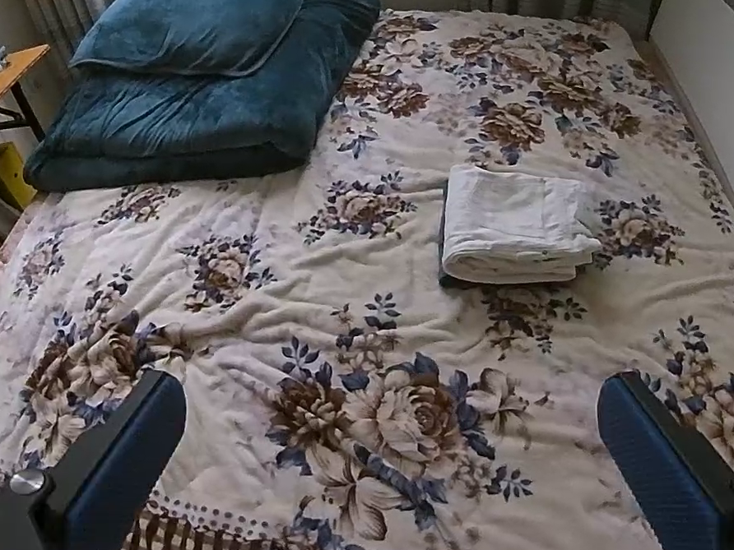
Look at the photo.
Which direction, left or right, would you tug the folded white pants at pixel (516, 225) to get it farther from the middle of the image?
right
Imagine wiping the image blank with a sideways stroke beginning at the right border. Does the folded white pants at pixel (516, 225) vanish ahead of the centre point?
yes
